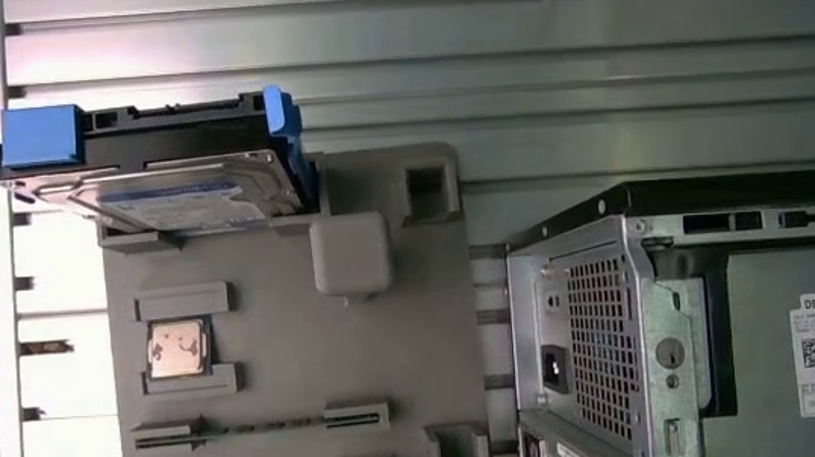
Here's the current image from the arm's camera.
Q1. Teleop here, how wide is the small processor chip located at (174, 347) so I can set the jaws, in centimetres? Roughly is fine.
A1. around 3 centimetres

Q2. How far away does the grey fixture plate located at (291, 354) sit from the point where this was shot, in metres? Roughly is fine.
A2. around 0.36 metres

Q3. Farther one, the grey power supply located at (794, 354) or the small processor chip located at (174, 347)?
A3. the small processor chip

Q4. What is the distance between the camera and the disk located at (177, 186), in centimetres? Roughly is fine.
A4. around 24 centimetres

